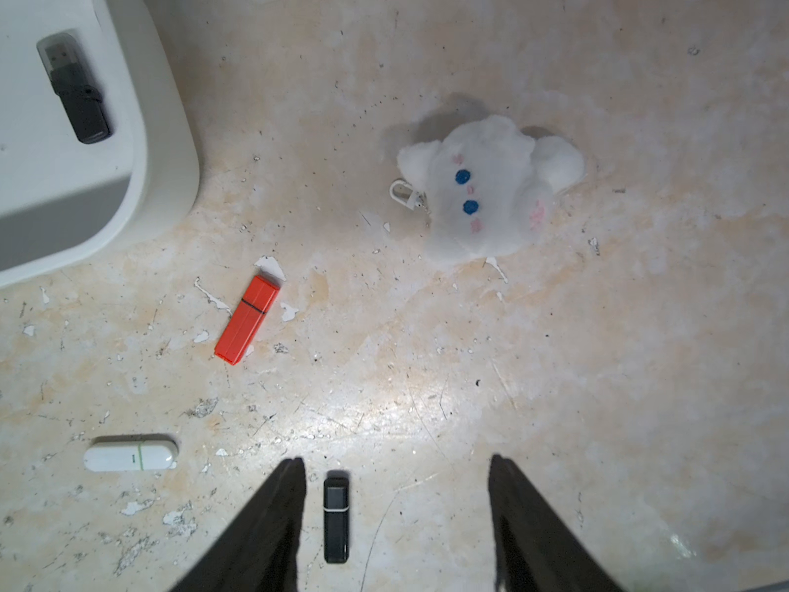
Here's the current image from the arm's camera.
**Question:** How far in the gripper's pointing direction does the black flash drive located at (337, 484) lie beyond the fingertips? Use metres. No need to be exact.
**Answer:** 0.08 m

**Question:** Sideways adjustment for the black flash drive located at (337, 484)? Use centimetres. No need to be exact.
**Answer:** 3 cm left

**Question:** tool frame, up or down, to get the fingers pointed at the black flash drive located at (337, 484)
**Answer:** down

